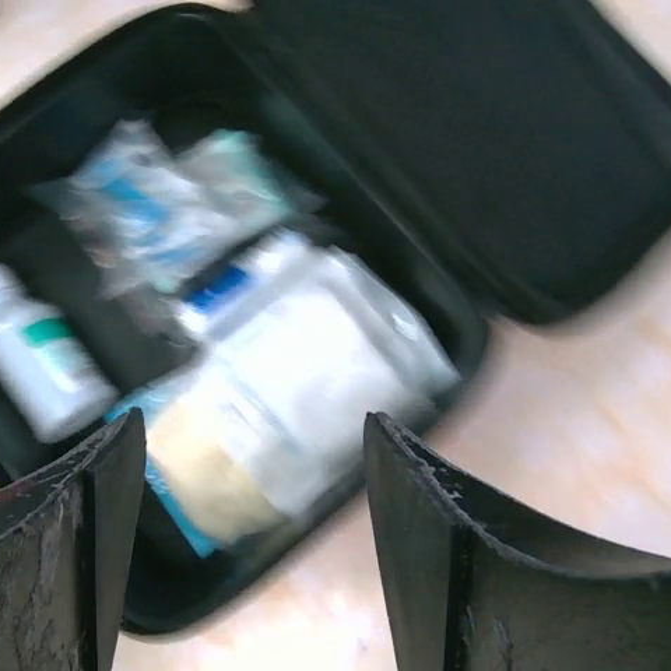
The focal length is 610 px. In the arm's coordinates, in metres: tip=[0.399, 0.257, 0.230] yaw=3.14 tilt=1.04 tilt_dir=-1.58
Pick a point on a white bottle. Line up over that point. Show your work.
White bottle: at (28, 348)
Spot straight below the gripper: (258, 433)
Gap right in the image ≈ -0.120 m
Gap up in the image ≈ 0.044 m
Image right, in the arm's axes = (cos(yaw), sin(yaw)) = (cos(3.14), sin(3.14)) = (-1.000, 0.002)
Image up, in the arm's axes = (-sin(yaw), cos(yaw)) = (-0.002, -1.000)
Move = gap right × image right + gap up × image up = -0.120 × (-1.000, 0.002) + 0.044 × (-0.002, -1.000) = (0.120, -0.044) m
New position = tip + move = (0.399, 0.257) + (0.120, -0.044) = (0.519, 0.213) m
Length of the move = √(0.120² + (-0.044)²) = 0.128 m
Lined up to begin with (within 0.02 m)? 0.128 ≥ 0.02, so no
